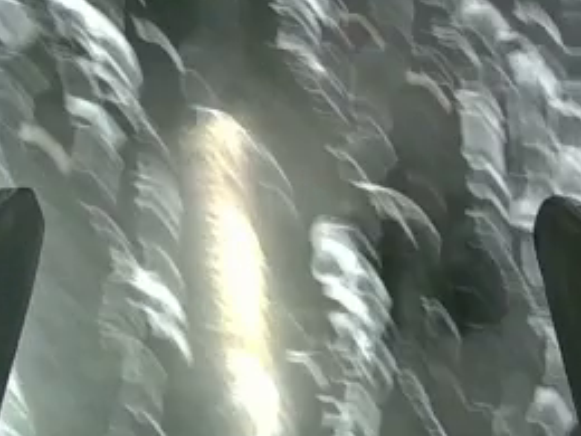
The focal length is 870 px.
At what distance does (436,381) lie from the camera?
1.406 feet

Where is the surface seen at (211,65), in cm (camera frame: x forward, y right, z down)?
(34.7, -3.2, -6.2)

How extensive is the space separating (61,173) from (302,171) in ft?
0.355

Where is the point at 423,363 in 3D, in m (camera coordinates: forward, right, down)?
(0.423, 0.063, 0.067)

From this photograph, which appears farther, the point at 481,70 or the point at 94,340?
the point at 481,70

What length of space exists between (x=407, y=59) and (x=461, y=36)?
1.57 inches

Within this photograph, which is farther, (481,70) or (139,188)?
(481,70)

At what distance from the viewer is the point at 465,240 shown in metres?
0.438

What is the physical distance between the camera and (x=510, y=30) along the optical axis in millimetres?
455

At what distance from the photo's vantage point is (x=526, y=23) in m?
0.462

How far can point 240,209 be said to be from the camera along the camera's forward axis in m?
0.358

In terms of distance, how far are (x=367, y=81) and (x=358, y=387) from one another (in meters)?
0.137

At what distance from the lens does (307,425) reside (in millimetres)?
383

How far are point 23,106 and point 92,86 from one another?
0.089 ft

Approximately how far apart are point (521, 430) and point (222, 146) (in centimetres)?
23.3

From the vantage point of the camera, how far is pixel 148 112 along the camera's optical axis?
0.331 metres

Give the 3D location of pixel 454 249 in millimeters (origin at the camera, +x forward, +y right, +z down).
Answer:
(434, 81, 14)

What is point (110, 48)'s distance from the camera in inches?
12.62

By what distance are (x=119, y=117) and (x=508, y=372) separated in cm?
25.1

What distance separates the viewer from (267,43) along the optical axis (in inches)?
14.25
